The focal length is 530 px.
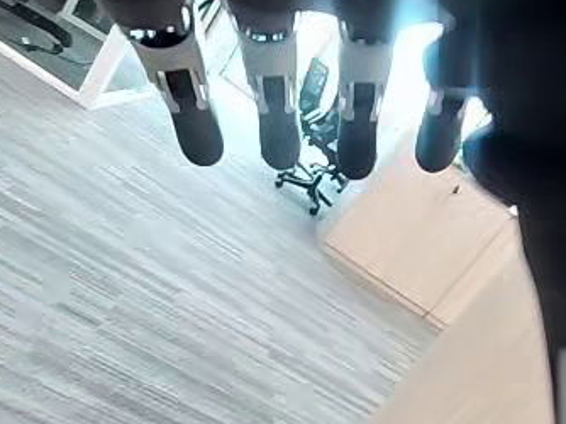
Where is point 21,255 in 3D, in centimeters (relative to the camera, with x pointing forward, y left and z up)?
(119.5, 57.8, -10.0)

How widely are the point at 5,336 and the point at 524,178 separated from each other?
1073 millimetres

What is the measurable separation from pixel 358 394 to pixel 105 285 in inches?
28.38

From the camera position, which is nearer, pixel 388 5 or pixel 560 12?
pixel 560 12

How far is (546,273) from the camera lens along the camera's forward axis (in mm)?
63

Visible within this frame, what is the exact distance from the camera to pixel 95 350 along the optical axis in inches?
41.27

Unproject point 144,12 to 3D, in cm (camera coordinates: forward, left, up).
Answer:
(9.6, 2.3, 3.3)

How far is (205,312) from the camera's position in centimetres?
136.2

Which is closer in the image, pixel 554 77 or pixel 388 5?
pixel 554 77

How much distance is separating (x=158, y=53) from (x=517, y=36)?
0.315ft

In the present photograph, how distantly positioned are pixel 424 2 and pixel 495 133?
0.66 inches

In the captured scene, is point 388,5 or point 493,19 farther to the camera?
point 388,5

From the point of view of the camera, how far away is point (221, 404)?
1089 mm

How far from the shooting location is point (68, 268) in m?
1.236

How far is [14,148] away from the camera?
5.244 ft

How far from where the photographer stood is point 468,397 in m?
0.753

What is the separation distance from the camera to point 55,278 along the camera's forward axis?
1.180 metres

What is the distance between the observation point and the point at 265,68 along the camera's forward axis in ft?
0.541

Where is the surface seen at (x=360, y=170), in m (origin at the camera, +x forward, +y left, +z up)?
(0.203, -0.029, 0.015)

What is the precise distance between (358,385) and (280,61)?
1412 mm

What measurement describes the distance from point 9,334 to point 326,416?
0.718 m
